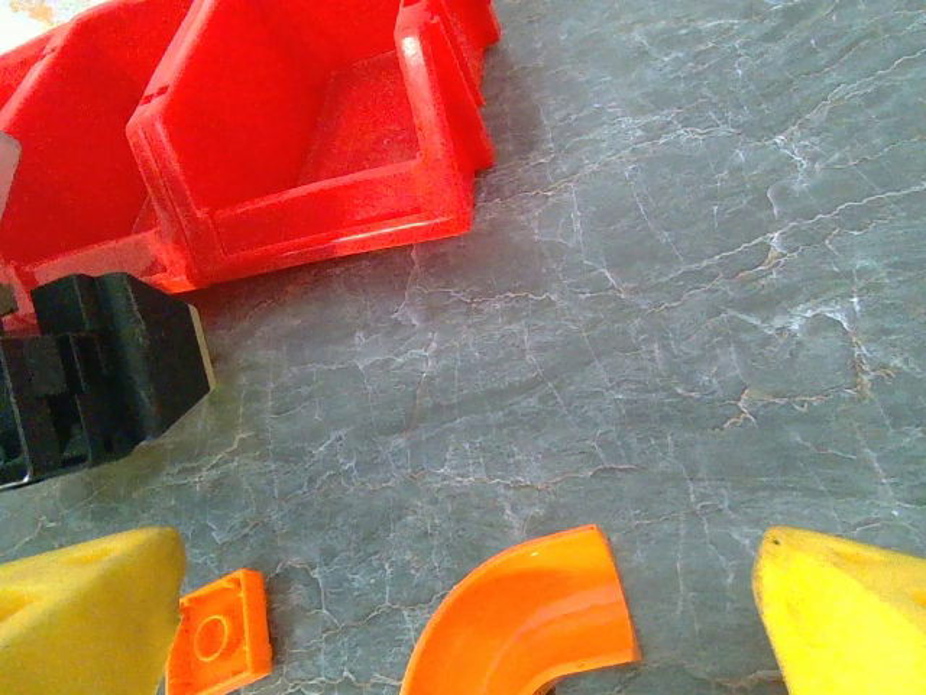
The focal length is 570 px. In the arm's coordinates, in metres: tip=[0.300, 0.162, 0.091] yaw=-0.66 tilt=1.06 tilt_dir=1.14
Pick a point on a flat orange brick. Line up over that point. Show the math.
Flat orange brick: pixel (217, 637)
Going straight down, the gripper lands at: (567, 604)
Offset right in the picture ≈ -0.115 m
Offset up in the picture ≈ -0.004 m
Picture right, in the arm's axes = (cos(yaw), sin(yaw)) = (cos(-0.66), sin(-0.66)) = (0.790, -0.613)
Picture up, in the arm's axes = (-sin(yaw), cos(yaw)) = (0.613, 0.790)
Move = offset right · picture right + offset up · picture up = -0.115 · (0.790, -0.613) + (-0.004) · (0.613, 0.790) = (-0.093, 0.067) m
Goal = tip + move = (0.300, 0.162) + (-0.093, 0.067) = (0.207, 0.229) m
Distance to move = √((-0.093)² + 0.067²) = 0.115 m
Already lined up (within 0.02 m)? 0.115 ≥ 0.02, so no
